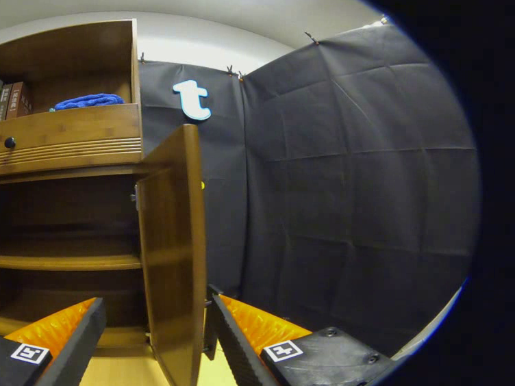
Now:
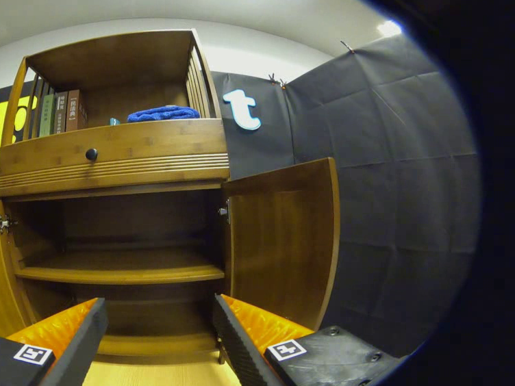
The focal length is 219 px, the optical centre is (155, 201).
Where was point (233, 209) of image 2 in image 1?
[139, 194]
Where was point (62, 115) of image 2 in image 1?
[4, 106]
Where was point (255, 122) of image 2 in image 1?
[205, 113]
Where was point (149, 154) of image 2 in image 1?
[62, 140]
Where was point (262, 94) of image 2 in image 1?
[217, 86]
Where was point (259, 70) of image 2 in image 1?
[220, 63]
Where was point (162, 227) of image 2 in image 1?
[98, 217]
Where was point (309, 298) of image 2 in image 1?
[187, 295]
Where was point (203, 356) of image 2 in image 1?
[137, 351]
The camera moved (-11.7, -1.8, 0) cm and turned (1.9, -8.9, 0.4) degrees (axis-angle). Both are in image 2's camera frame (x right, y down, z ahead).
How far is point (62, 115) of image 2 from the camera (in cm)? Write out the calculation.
Match in image 1: (4, 106)
Lens distortion: too large to triangulate
Depth by eye ≈ 66.2 cm
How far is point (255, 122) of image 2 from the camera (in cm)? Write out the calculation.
Match in image 1: (205, 113)
Lens distortion: too large to triangulate
Depth by eye ≈ 104.1 cm
